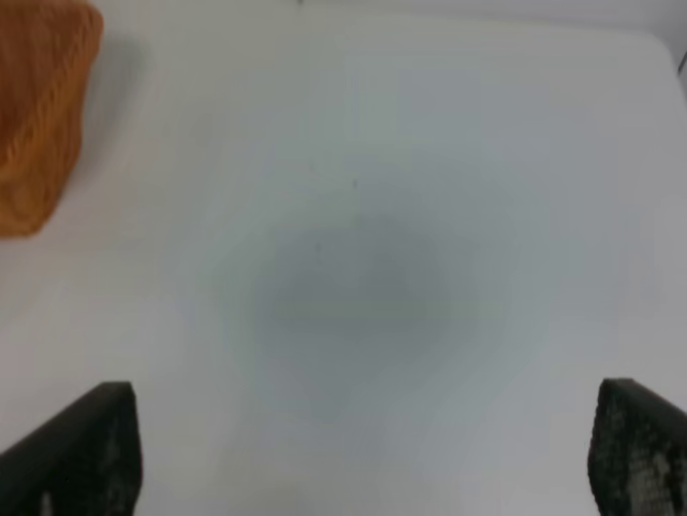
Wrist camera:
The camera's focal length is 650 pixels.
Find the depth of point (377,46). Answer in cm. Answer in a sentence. The estimated depth of point (377,46) from the camera is 63.9 centimeters.
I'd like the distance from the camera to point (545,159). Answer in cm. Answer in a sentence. Point (545,159) appears at a camera distance of 54.3 centimeters.
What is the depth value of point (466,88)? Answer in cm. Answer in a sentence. Seen from the camera, point (466,88) lies at a depth of 60.0 centimeters.
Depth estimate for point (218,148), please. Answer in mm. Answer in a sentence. The camera sees point (218,148) at a depth of 544 millimeters.
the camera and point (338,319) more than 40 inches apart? no
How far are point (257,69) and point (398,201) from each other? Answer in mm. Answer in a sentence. The direct distance between point (257,69) and point (398,201) works out to 208 millimeters.
